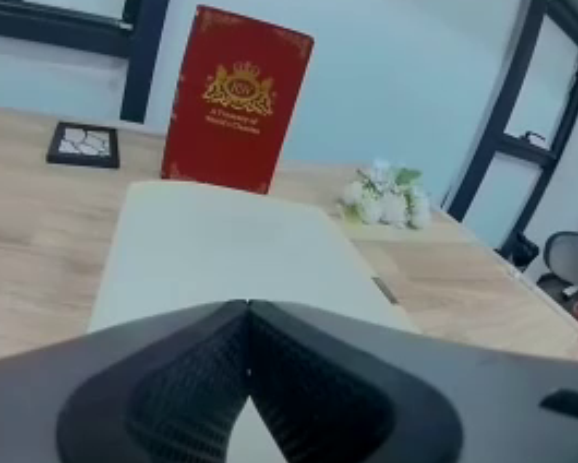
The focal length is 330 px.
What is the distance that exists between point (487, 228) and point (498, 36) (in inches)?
48.29

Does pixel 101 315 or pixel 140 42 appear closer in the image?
pixel 101 315

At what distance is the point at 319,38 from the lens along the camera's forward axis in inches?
39.32

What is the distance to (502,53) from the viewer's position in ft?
4.434

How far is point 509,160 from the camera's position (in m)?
1.795

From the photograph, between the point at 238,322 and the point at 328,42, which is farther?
the point at 328,42

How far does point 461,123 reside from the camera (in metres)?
1.487

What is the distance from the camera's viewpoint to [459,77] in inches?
52.18

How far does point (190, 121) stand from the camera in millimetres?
444

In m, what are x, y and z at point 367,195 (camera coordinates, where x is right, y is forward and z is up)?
(0.139, 0.583, 0.060)

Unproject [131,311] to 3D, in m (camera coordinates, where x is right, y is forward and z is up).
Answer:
(-0.095, 0.196, -0.053)

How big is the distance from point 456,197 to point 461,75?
0.659 metres

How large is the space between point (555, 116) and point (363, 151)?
1538mm

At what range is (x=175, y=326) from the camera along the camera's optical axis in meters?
0.101

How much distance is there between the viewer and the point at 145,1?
0.677 meters

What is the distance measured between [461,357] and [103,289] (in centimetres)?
20.7

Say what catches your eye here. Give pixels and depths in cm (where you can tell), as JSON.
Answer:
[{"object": "flowers", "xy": [384, 195], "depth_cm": 59.3}, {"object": "red book", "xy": [234, 101], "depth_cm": 43.8}, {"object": "tile", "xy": [83, 145], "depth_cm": 46.8}, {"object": "folder", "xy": [206, 247]}]

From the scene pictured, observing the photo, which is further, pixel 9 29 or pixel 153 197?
pixel 9 29
